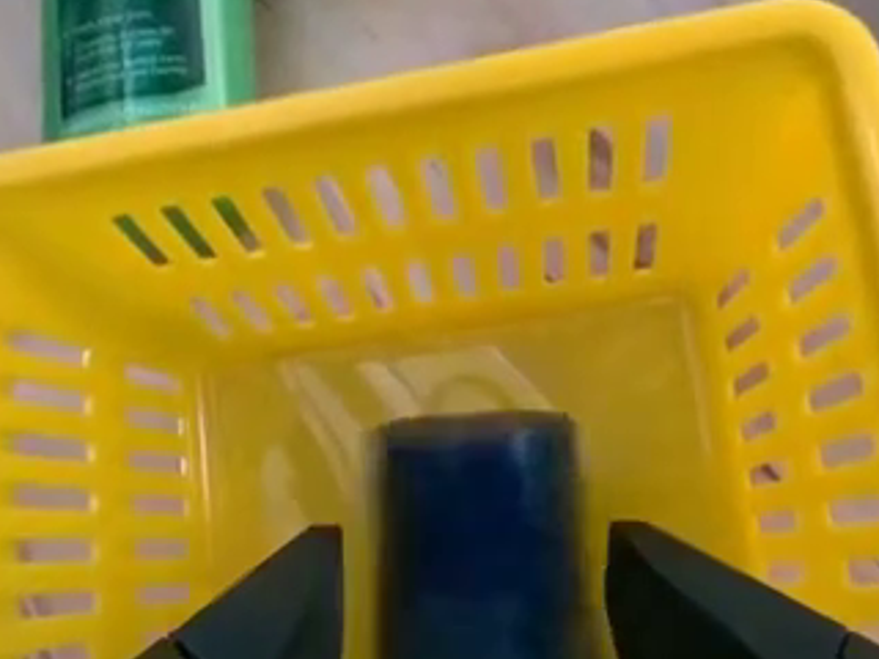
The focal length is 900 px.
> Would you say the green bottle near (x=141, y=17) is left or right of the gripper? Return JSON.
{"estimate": "left"}
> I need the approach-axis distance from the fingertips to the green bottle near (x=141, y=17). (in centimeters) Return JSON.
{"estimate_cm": 6.8}
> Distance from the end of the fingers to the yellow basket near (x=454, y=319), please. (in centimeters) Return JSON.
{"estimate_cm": 5.3}
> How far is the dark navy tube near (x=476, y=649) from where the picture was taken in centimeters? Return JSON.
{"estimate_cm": 10.5}
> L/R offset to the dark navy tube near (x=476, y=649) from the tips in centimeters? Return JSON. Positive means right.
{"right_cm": -0.2}
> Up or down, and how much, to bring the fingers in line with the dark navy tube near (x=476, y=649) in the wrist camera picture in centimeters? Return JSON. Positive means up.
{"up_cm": -0.9}
